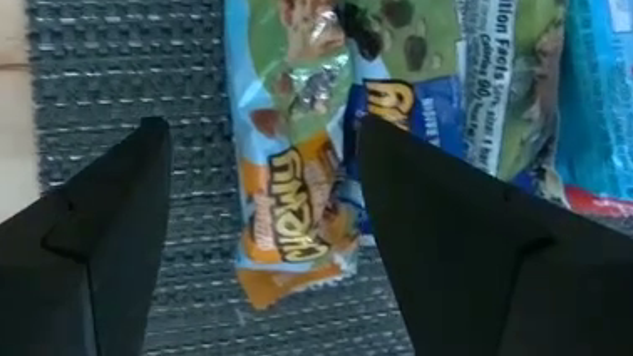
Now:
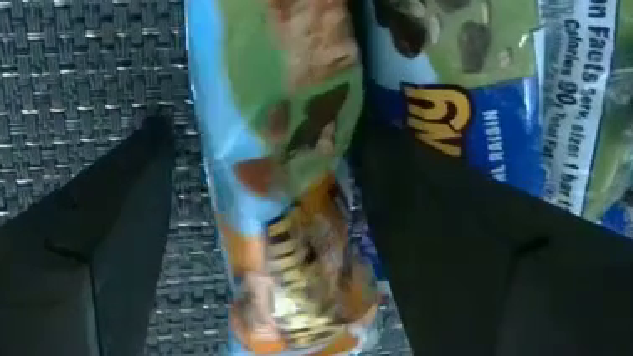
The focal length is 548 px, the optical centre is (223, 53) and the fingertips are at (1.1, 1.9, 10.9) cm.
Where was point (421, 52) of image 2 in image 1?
[377, 57]
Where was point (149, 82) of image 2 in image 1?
[175, 81]
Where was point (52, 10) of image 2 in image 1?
[106, 26]
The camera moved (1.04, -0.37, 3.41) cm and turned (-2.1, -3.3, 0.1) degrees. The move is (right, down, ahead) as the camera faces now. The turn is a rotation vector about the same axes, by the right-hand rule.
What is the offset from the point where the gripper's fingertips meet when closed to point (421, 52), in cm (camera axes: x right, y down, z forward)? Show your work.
In image 1: (377, 57)
Lens distortion: small
Without the rotation = (377, 57) rotated by (2.1, 3.3, -0.1) degrees = (412, 36)
Disparity in y = 36 - 52 = -16 px
Pixels from centre = 36 - 53 = -17 px
Depth = (focal length * move down - pixels from centre * move ahead) / disparity = (548 * (-0.37) - (-17) * 3.41) / (-16) = (-202.76 - (-57.97)) / (-16) = -144.79 / (-16) = 9.0 cm
Right of the camera = (x - centre x) * depth / focal length = (421 - 223) * 9.0 / 548 = 3.3 cm
Down from the camera = (y - centre y) * depth / focal length = (52 - 53) * 9.0 / 548 = 0.0 cm
From the fingertips = (right, down, depth) - fingertips = (3.3, 0.0, 9.0) - (1.1, 1.9, 10.9) = (2.2, -1.9, -1.9) cm
Between the fingers? no
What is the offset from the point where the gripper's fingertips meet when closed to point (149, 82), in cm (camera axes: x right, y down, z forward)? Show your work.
In image 1: (175, 81)
Lens distortion: small
Without the rotation = (175, 81) rotated by (2.1, 3.3, -0.1) degrees = (207, 61)
Disparity in x = 207 - 149 = 58 px
Pixels from centre = 207 - 223 = -16 px
Depth = (focal length * move right - pixels from centre * move ahead) / disparity = (548 * 1.04 - (-16) * 3.41) / 58 = (569.92 - (-54.56)) / 58 = 624.48 / 58 = 10.8 cm
Right of the camera = (x - centre x) * depth / focal length = (149 - 223) * 10.8 / 548 = -1.5 cm
Down from the camera = (y - centre y) * depth / focal length = (82 - 53) * 10.8 / 548 = 0.6 cm
From the fingertips = (right, down, depth) - fingertips = (-1.5, 0.6, 10.8) - (1.1, 1.9, 10.9) = (-2.6, -1.3, -0.1) cm
Between the fingers? maybe
